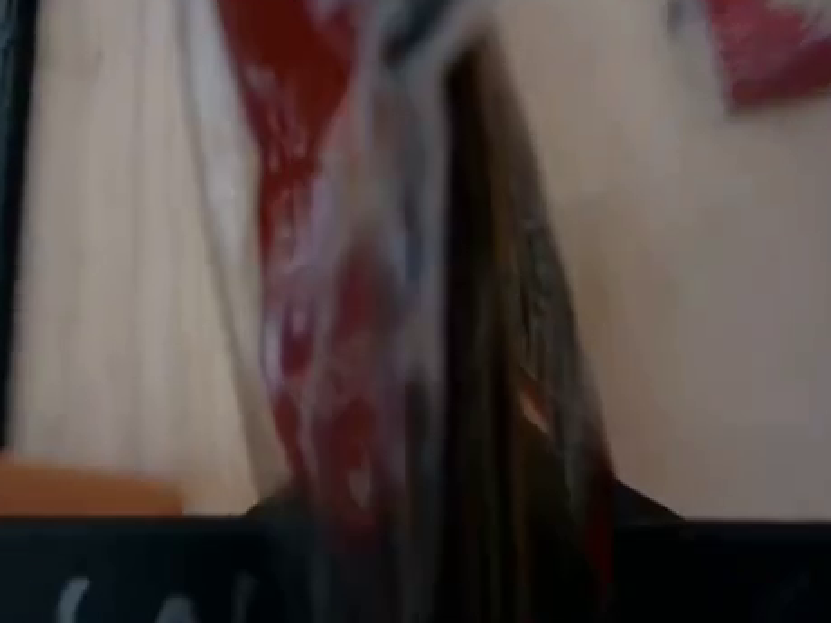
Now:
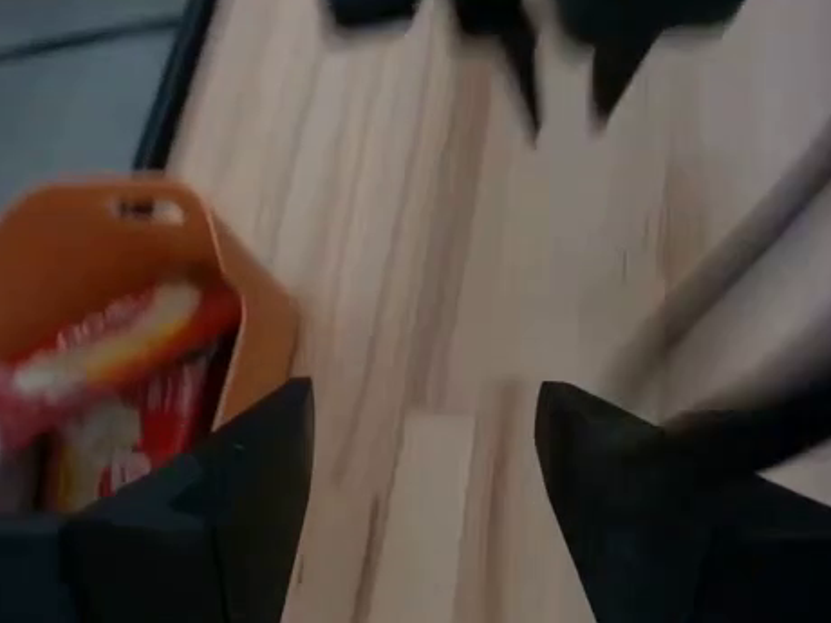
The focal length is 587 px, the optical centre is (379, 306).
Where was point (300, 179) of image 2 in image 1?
[147, 339]
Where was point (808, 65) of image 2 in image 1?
[673, 50]
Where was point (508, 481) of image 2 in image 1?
out of view
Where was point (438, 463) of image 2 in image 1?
out of view
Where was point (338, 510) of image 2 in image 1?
out of view
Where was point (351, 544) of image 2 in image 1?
out of view
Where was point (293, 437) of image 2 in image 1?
on the gripper
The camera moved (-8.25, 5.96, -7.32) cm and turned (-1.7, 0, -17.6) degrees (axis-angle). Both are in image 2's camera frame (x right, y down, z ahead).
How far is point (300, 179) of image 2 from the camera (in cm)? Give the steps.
Same point in image 1: (147, 339)
Lens distortion: small
Without the rotation = (147, 339) rotated by (1.7, 0, 17.6) degrees = (150, 250)
Parallax in x = 150 - 300 = -150 px
Pixels from centre = 150 - 379 = -229 px
Depth = (focal length * move right - pixels from centre * move ahead) / parallax = (587 * (-8.25) - (-229) * (-7.32)) / (-150) = (-4842.75 - 1676.28) / (-150) = -6519.03 / (-150) = 43.5 cm
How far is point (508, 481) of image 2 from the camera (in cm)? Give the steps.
Same point in image 1: out of view, so can't triangulate
Depth: about 31.2 cm
